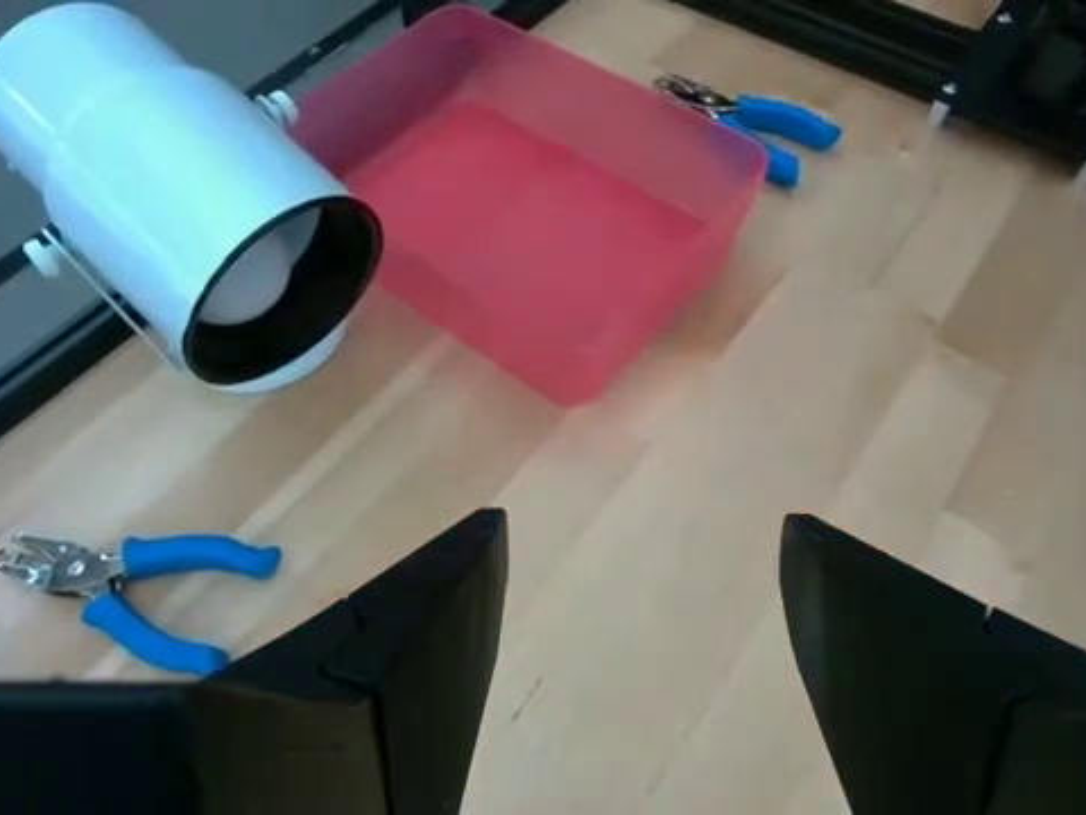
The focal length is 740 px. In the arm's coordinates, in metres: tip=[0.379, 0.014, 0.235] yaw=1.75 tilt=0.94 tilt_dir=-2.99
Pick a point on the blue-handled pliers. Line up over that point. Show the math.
Blue-handled pliers: pixel (59, 567)
Spot straight below the gripper: (577, 773)
Gap right in the image ≈ -0.242 m
Gap up in the image ≈ 0.084 m
Image right, in the arm's axes = (cos(yaw), sin(yaw)) = (cos(1.75), sin(1.75)) = (-0.178, 0.984)
Image up, in the arm's axes = (-sin(yaw), cos(yaw)) = (-0.984, -0.178)
Move = gap right × image right + gap up × image up = -0.242 × (-0.178, 0.984) + 0.084 × (-0.984, -0.178) = (-0.040, -0.253) m
Goal = tip + move = (0.379, 0.014) + (-0.040, -0.253) = (0.339, -0.239) m
Distance to move = √((-0.040)² + (-0.253)²) = 0.256 m
Lined up before moving (within 0.02 m)? 0.256 ≥ 0.02, so no
